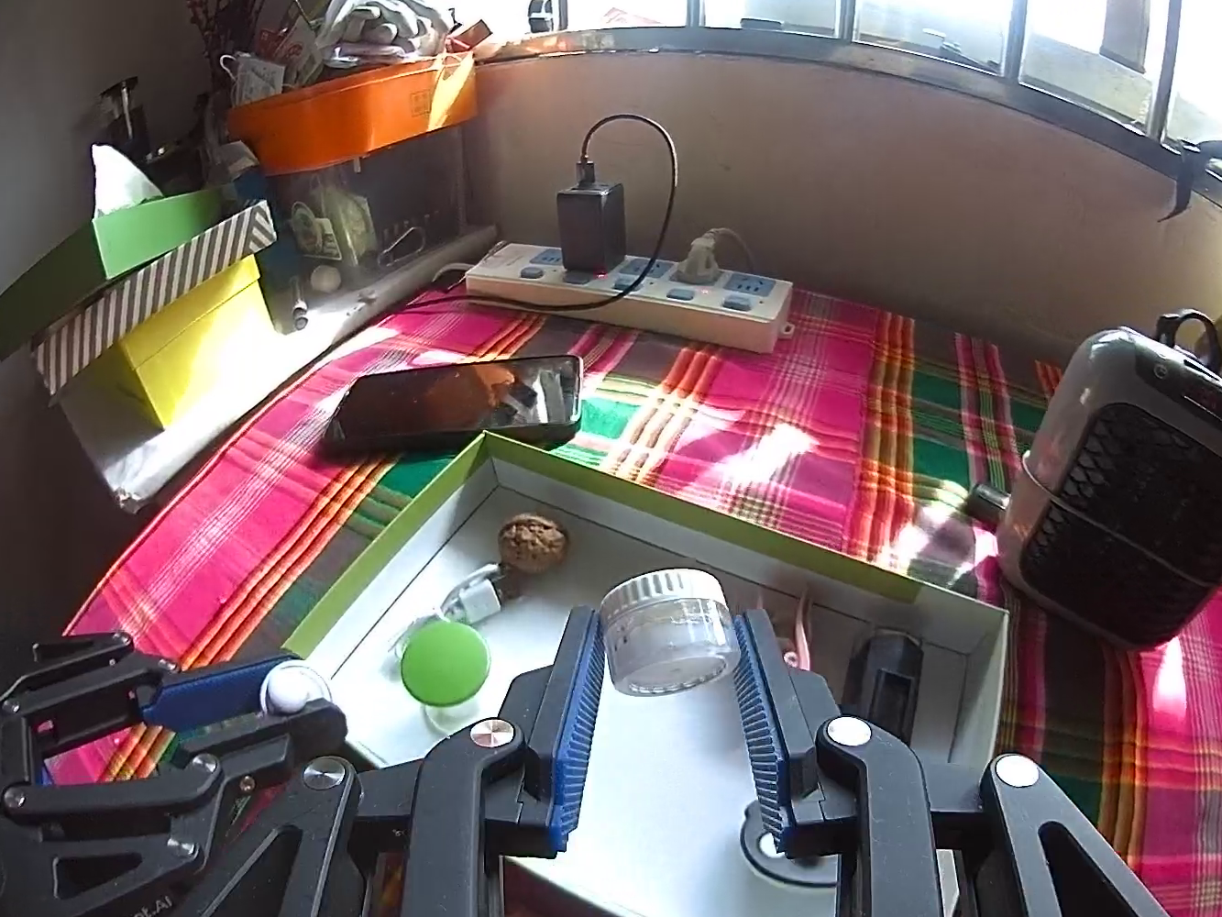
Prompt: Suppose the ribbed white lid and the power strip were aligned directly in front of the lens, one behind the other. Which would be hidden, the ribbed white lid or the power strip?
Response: The power strip.

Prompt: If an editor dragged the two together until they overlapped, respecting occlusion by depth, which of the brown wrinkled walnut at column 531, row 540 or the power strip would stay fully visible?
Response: The brown wrinkled walnut.

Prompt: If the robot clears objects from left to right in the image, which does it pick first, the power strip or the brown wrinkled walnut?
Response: The brown wrinkled walnut.

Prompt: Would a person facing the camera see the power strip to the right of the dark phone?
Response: No.

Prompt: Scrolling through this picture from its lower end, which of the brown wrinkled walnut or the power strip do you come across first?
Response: The brown wrinkled walnut.

